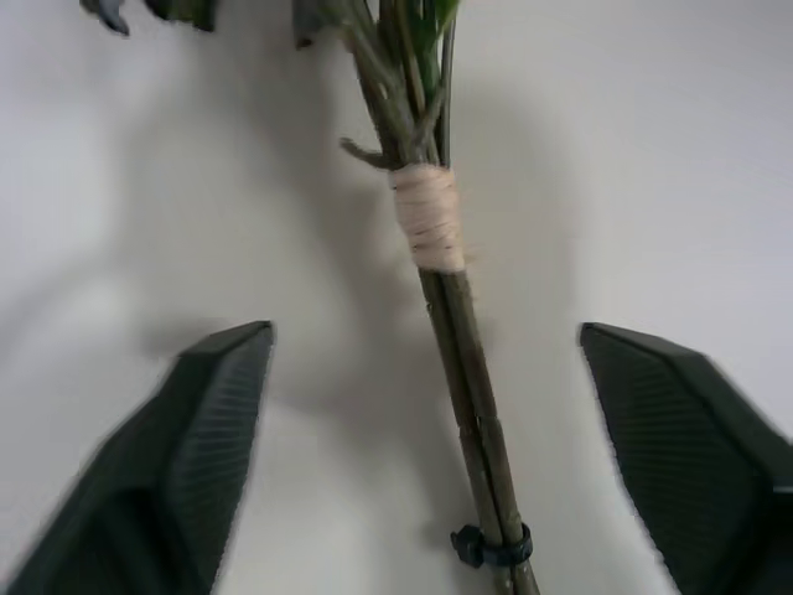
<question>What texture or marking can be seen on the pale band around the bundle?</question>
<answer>It has ridged lines running around it, like something wound many times.</answer>
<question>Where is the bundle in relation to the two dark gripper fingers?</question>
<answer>The lower part of the bundle is between the two dark gripper fingers.</answer>
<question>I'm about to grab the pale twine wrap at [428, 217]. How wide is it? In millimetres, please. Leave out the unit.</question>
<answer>13</answer>
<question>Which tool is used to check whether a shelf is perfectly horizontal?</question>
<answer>A spirit level</answer>
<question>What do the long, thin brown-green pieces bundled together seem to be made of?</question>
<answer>Plant stems or twigs</answer>
